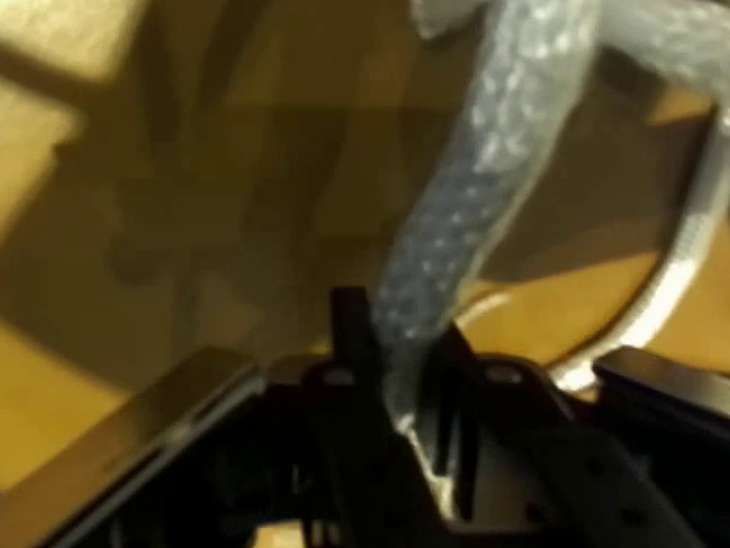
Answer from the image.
[request] Who's closer to the camera, the spot at (615, 395) or the spot at (104, 399)?
[reply] The spot at (615, 395).
[request] i need the depth for the spot at (123, 40)
(Unit: cm)
[reply] 14.8 cm.
[request] Does the gap between the lens and the spot at (62, 9) exceed 30 cm? (yes/no)
[reply] No.
[request] need distance the spot at (104, 399) to the spot at (633, 342)
(Unit: cm)
[reply] 12.4 cm.
[request] Which of the spot at (385, 495) or the spot at (115, 189) is the shorter distance from the camera?
[reply] The spot at (385, 495).
